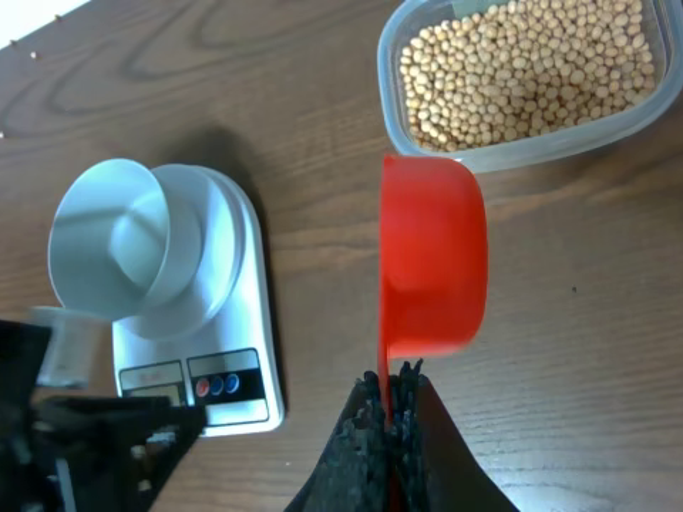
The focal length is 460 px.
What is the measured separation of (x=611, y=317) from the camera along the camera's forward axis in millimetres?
269

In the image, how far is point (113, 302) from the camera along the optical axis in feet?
1.209

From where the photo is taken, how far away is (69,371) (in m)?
0.263

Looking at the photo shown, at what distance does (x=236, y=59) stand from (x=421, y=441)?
1.391 feet

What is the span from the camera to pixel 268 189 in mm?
390

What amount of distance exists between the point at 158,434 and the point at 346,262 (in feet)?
0.551

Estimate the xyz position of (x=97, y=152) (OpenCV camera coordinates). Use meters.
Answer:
(-0.245, -0.105, 0.486)

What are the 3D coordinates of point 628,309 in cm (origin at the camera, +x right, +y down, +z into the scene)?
(17.5, 3.3, 26.6)

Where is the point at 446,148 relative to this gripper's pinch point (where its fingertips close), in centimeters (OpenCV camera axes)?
(5.5, -9.8, 17.4)

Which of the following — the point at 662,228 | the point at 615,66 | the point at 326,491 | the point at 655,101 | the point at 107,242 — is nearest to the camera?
the point at 326,491

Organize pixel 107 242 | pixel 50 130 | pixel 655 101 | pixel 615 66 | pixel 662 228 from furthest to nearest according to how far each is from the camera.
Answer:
pixel 50 130 > pixel 107 242 > pixel 662 228 > pixel 615 66 > pixel 655 101

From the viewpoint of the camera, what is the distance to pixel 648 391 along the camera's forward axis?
0.256m

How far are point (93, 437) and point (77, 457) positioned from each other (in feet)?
0.040

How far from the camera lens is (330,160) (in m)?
0.368

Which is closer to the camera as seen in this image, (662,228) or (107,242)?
(662,228)

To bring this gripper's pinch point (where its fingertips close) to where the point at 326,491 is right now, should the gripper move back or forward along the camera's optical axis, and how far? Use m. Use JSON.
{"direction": "back", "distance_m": 0.033}

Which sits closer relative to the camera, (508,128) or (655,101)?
(655,101)

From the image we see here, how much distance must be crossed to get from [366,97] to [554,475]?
29.6 centimetres

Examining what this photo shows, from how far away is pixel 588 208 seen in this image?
0.283 meters

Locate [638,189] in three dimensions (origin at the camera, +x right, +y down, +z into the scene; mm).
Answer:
(185, -41, 271)

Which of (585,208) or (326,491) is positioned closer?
(326,491)

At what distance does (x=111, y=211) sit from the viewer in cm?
37.9

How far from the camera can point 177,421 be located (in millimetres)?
305

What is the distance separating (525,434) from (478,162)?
0.567 ft

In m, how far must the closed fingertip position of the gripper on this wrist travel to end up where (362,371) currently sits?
0.245

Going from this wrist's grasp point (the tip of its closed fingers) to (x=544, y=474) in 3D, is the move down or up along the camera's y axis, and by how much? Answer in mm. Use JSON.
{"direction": "down", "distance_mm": 101}

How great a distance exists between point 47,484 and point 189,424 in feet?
0.271
